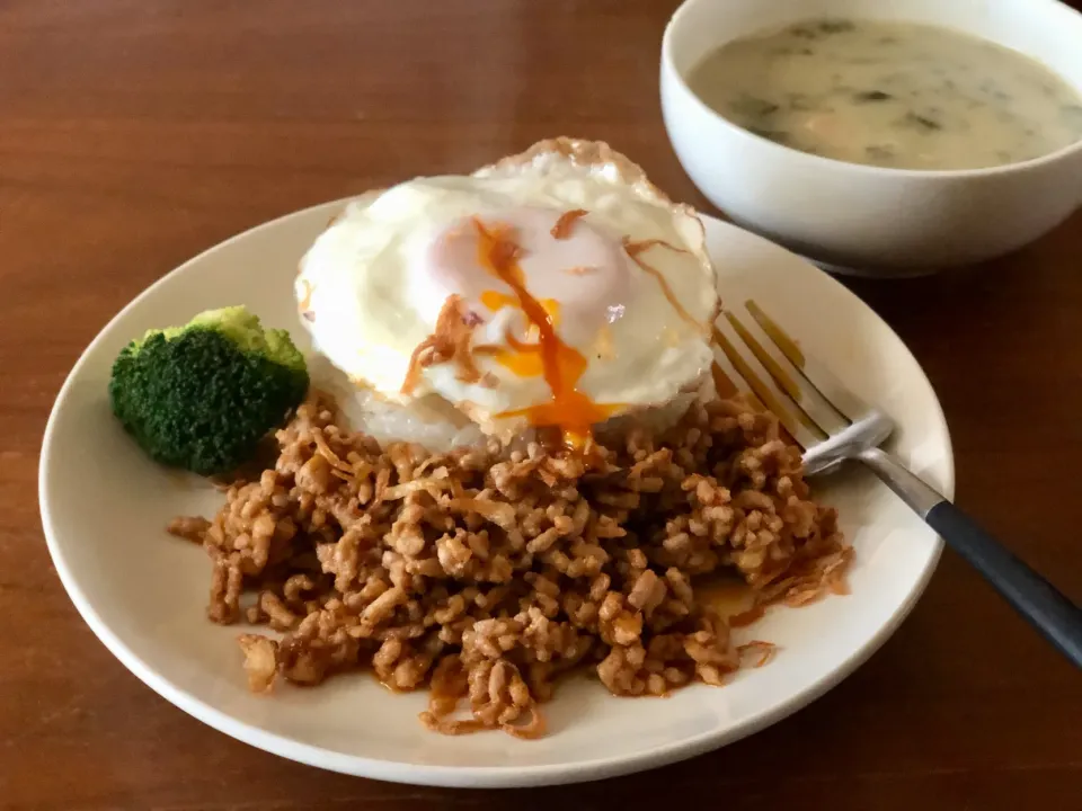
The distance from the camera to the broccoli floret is 0.427 m.
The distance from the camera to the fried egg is 0.417 m.
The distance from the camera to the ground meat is 0.393 m.
